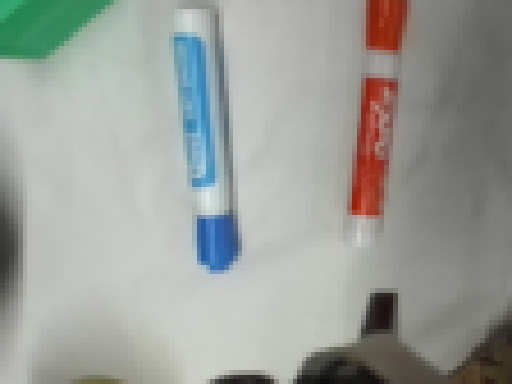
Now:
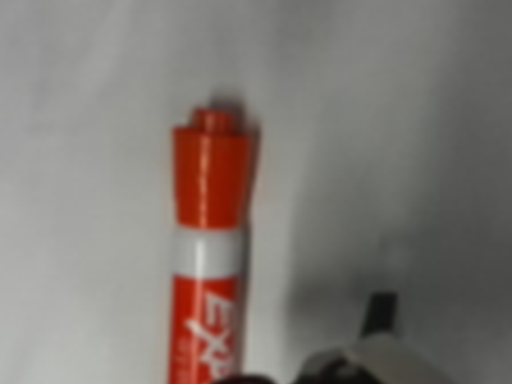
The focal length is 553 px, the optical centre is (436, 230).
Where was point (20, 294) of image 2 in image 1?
[273, 94]
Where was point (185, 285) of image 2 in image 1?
[369, 81]
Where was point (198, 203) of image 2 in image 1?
[379, 34]
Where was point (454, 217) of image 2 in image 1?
[511, 53]
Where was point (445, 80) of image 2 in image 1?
out of view
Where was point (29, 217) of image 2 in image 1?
[281, 48]
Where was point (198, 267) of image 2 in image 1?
[377, 70]
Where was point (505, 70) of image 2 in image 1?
out of view
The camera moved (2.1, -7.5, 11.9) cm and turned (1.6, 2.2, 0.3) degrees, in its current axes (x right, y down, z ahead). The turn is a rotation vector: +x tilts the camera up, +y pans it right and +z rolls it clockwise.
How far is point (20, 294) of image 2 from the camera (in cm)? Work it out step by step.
Same point in image 1: (273, 94)
Lens distortion: small
Without the rotation = (273, 94) rotated by (-1.6, -2.2, -0.3) degrees = (250, 110)
Shift in x = 250 − 20 = 230 px
Pixels from centre = 250 − 436 = -186 px
Depth = (focal length × move right − pixels from centre × move ahead) ÷ shift = (553 × 2.1 − (-186) × 11.9) ÷ 230 = (1161.3 − (-2213.4)) ÷ 230 = 3374.7 ÷ 230 = 14.7 cm
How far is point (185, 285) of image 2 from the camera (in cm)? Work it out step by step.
Same point in image 1: (369, 81)
Lens distortion: small
Without the rotation = (369, 81) rotated by (-1.6, -2.2, -0.3) degrees = (347, 97)
Shift in y = 97 − 285 = -188 px
Pixels from centre = 97 − 230 = -133 px
Depth = (focal length × move down − pixels from centre × move ahead) ÷ shift = (553 × (-7.5) − (-133) × 11.9) ÷ (-188) = (-4147.5 − (-1582.7)) ÷ (-188) = -2564.8 ÷ (-188) = 13.6 cm
